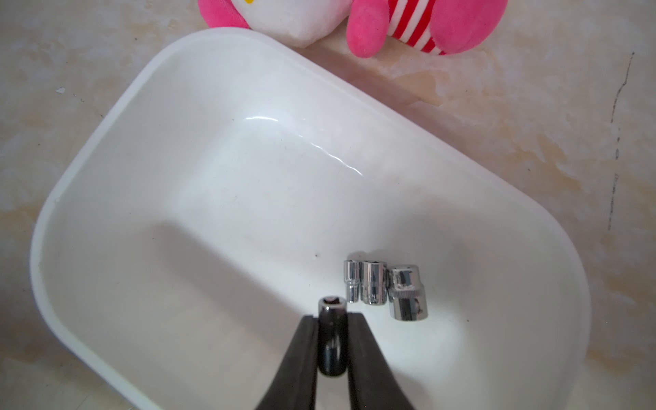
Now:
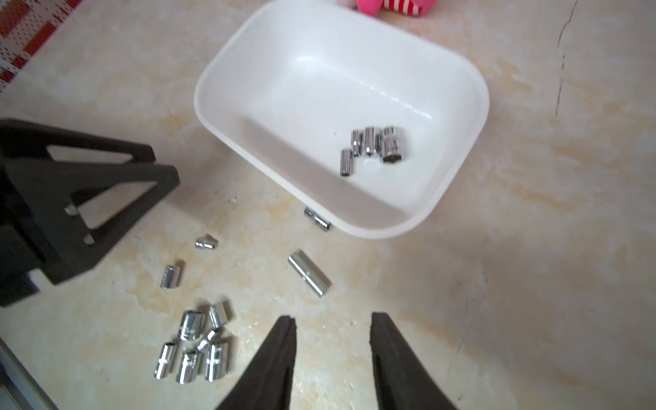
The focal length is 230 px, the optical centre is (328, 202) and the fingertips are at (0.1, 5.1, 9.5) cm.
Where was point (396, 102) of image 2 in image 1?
[416, 215]
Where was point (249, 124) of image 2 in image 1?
[173, 233]
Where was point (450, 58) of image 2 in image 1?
[523, 205]
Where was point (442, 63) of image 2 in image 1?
[511, 208]
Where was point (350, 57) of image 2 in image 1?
[340, 137]
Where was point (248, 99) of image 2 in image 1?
[166, 192]
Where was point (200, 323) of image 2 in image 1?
out of view
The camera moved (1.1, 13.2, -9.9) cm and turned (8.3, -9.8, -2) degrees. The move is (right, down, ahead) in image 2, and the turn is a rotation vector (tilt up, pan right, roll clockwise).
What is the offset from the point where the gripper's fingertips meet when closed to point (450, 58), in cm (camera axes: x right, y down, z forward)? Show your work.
In image 1: (523, 205)
Lens distortion: small
Without the rotation = (523, 205) rotated by (-8.3, 9.8, 2) degrees = (606, 252)
Parallax in y = 252 - 58 = 194 px
Pixels from centre = 252 - 202 = 50 px
Depth = (focal length * move down - pixels from centre * move ahead) / parallax = (230 * 13.2 - 50 * (-9.9)) / 194 = (3036 - (-495)) / 194 = 3531 / 194 = 18.2 cm
Right of the camera ≈ 9.6 cm
Down from the camera ≈ -10.6 cm
From the fingertips = (right, down, depth) - fingertips = (9.6, -10.6, 18.2) - (0.1, 5.1, 9.5) = (9.5, -15.7, 8.7) cm
Between the fingers? no
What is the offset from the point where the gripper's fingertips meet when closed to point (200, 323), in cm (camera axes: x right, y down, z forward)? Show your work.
In image 1: out of view, so can't triangulate
Depth by eye ≈ 21.8 cm
Right of the camera ≈ -12.2 cm
Down from the camera ≈ 10.7 cm
From the fingertips = (right, down, depth) - fingertips = (-12.2, 10.7, 21.8) - (0.1, 5.1, 9.5) = (-12.3, 5.6, 12.3) cm
Between the fingers? no
